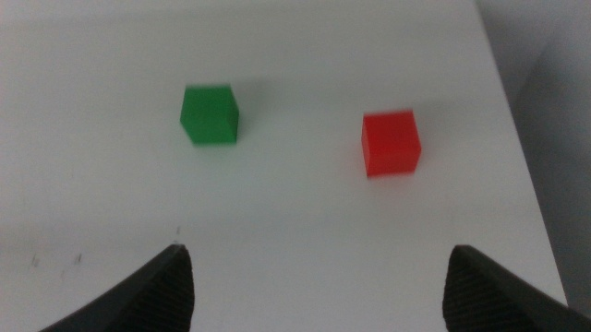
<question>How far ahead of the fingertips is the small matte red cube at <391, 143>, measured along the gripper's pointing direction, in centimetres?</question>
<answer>roughly 28.9 centimetres</answer>
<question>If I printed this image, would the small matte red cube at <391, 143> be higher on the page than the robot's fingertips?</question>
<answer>yes</answer>
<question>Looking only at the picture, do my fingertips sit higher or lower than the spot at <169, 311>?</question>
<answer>higher</answer>
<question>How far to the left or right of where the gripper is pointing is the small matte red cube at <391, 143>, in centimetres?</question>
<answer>right 8.6 centimetres</answer>
